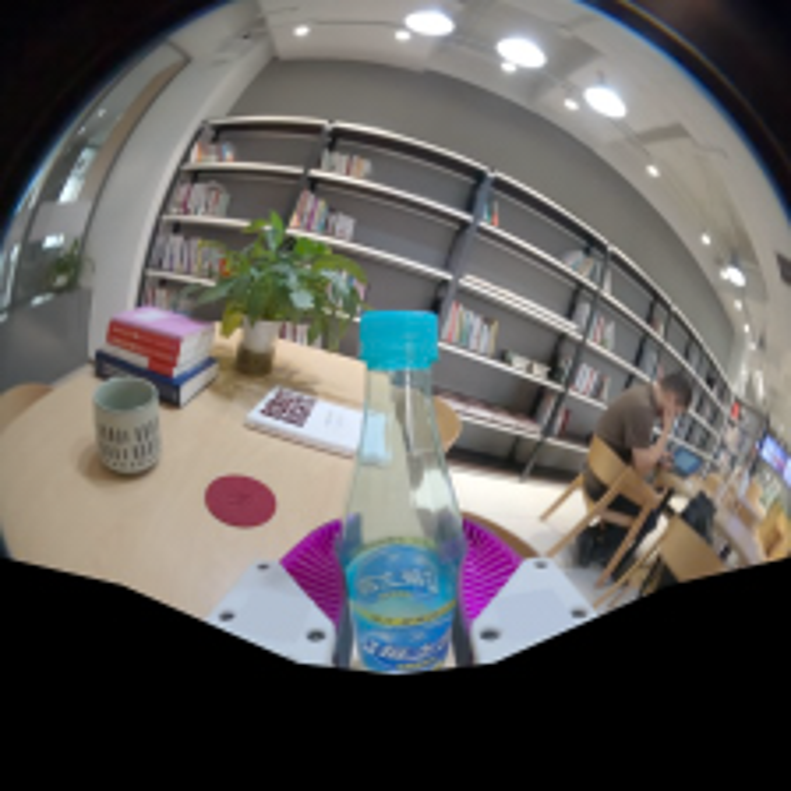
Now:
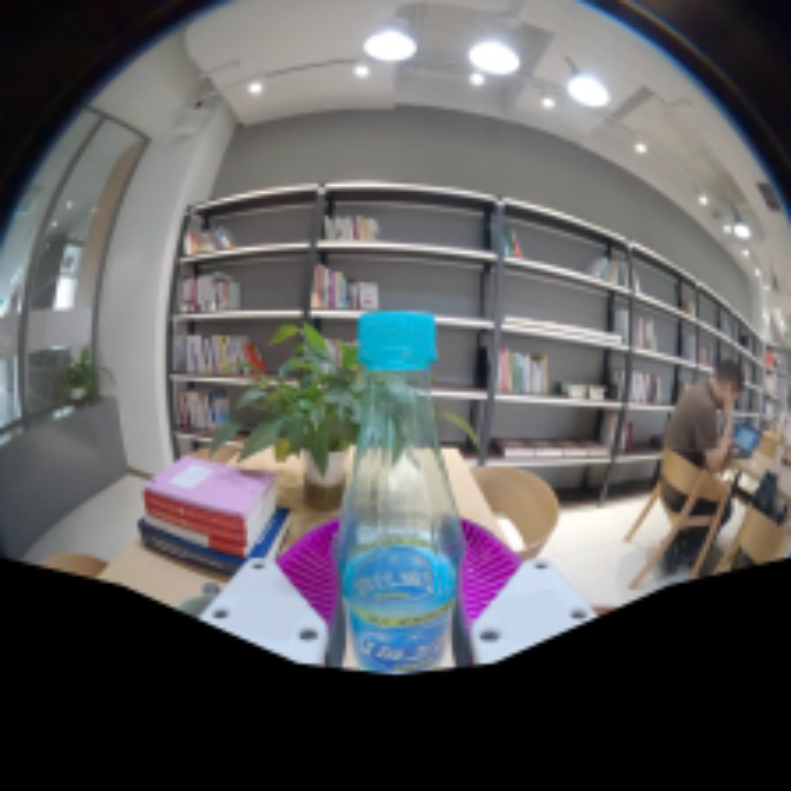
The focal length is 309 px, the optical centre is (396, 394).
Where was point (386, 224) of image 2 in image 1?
[379, 168]
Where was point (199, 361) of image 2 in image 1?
[175, 260]
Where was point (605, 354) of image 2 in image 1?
[558, 339]
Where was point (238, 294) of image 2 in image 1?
[226, 204]
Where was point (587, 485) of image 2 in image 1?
[514, 458]
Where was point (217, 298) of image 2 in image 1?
[206, 204]
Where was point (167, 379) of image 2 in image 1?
[142, 274]
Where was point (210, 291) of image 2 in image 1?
[201, 197]
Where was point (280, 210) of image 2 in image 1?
[286, 136]
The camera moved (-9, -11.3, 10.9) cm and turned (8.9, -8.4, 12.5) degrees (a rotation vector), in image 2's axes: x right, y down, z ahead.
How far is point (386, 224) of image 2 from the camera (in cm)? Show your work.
Same point in image 1: (379, 168)
Lens distortion: too large to triangulate
Depth ~ 185.8 cm
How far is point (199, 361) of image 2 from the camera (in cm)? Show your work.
Same point in image 1: (175, 260)
Lens distortion: too large to triangulate
Depth ~ 183.0 cm
